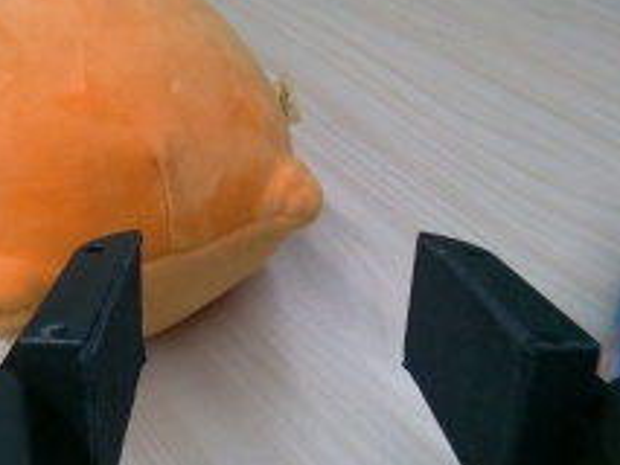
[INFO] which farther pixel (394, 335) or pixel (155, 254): Pixel (394, 335).
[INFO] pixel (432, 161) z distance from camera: 30 cm.
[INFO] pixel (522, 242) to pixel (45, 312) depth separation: 19 cm.
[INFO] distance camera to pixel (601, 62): 37 cm.
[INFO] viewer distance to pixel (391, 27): 39 cm.
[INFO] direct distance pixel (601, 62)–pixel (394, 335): 23 cm.
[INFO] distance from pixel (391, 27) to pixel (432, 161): 12 cm.
